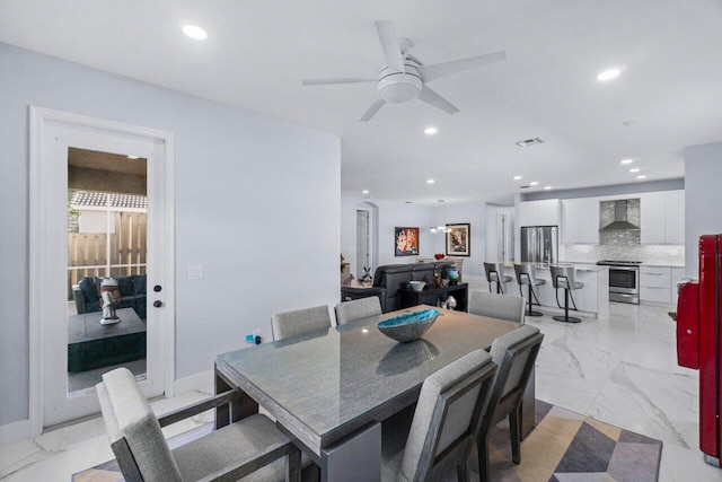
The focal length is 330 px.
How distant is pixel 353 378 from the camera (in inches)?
57.4

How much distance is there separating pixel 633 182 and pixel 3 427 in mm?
9940

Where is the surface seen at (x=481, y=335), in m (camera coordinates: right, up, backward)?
(0.77, -0.61, -2.09)

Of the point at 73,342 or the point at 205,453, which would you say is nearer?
the point at 205,453

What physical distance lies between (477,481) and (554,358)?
2458 mm

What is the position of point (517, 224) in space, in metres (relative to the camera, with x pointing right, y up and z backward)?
(4.09, 0.44, -8.55)

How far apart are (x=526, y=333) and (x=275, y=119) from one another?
3.02m

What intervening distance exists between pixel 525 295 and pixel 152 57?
659 centimetres

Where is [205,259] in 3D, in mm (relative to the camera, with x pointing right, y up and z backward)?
(-1405, -164, -2959)

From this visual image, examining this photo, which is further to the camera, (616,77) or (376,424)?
(616,77)

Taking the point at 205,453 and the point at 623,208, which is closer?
the point at 205,453

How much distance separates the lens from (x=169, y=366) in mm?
2781

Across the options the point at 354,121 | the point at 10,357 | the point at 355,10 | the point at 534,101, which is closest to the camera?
the point at 355,10

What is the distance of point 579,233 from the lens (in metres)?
7.66

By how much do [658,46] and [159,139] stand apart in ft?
12.2

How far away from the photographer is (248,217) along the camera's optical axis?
3.21 m

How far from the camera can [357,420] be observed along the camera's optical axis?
1143 millimetres

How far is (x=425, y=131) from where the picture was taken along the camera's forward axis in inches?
151

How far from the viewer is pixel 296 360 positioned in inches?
65.7

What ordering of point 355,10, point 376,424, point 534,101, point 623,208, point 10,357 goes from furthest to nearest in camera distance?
point 623,208 > point 534,101 > point 10,357 > point 355,10 > point 376,424

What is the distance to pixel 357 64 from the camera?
236 cm

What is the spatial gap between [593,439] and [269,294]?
2905 millimetres

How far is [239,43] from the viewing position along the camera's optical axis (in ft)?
6.97
